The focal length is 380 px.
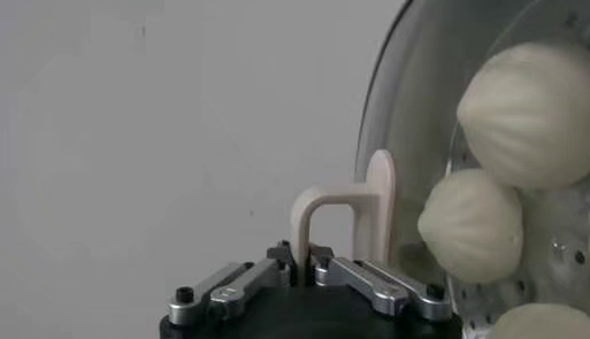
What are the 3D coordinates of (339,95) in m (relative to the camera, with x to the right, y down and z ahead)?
(0.056, -0.094, 0.482)

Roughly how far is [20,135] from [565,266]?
568 millimetres

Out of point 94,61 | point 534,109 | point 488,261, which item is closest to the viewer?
point 534,109

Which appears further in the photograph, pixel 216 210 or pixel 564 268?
pixel 216 210

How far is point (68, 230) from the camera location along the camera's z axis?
1.561ft

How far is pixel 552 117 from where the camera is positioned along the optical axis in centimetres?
17.6

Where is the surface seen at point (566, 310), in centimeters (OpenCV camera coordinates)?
(13.4, 7.0, 19.2)

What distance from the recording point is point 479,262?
23.7 cm

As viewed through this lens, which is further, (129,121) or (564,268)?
(129,121)

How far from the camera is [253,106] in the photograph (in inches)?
18.71

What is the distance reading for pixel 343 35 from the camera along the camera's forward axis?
47.3cm

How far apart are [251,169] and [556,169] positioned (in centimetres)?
34.9

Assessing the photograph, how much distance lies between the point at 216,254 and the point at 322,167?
0.588 feet

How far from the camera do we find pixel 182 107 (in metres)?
0.468

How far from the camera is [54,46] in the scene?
1.476 ft

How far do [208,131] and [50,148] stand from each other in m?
0.203

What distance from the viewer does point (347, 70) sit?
47.9cm

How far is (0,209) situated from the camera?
46.6 cm

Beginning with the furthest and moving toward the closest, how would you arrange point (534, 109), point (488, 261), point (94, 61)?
point (94, 61) → point (488, 261) → point (534, 109)

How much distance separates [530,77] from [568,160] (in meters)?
0.043

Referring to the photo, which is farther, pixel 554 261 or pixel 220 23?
pixel 220 23

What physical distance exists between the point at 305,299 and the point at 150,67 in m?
0.392

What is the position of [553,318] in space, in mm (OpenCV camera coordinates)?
(125, 72, 188)
